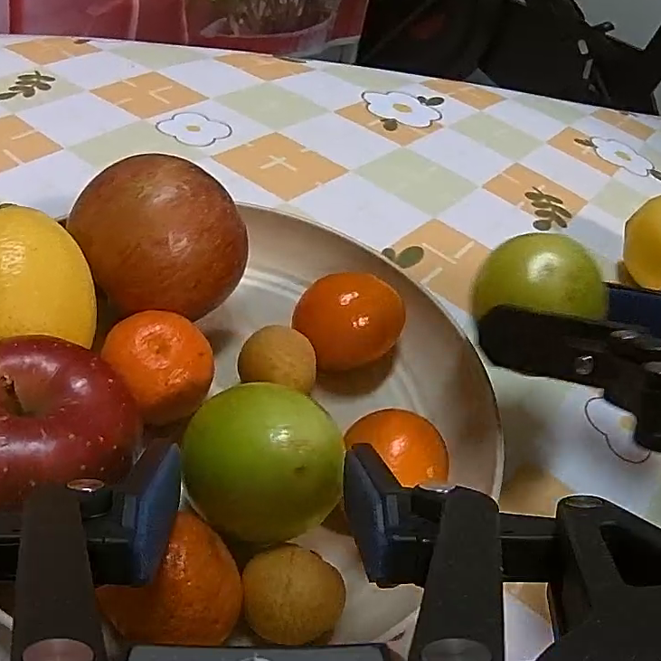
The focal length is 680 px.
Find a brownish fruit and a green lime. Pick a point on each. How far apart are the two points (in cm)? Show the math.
Brownish fruit: pixel (162, 239), depth: about 21.9 cm
Green lime: pixel (533, 271), depth: about 19.8 cm
Difference across the image: about 11.8 cm
Depth difference = 21.9 - 19.8 = 2.1 cm
Distance = sqrt(difference across the image^2 + depth difference^2) = sqrt(11.8^2 + 2.1^2) = 12.0 cm
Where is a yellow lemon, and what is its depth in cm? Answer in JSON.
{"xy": [11, 271], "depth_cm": 19.3}
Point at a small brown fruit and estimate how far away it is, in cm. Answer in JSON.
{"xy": [293, 590], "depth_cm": 15.1}
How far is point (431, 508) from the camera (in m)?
0.105
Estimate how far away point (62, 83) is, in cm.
41.5
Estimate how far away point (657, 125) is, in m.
0.534
